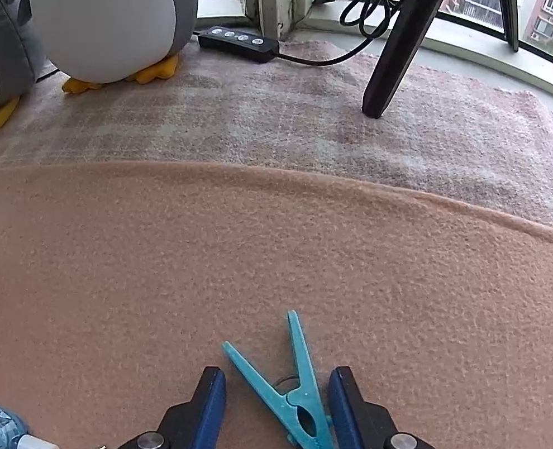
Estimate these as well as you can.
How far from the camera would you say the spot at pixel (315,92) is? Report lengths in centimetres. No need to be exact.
21 centimetres

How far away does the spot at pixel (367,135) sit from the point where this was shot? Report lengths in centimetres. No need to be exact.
19 centimetres

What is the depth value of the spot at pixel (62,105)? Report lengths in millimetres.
235 millimetres

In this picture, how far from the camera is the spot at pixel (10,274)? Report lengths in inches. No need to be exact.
6 inches

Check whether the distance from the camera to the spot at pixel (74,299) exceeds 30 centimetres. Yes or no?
No

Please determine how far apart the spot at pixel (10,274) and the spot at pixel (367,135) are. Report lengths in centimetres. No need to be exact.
22 centimetres

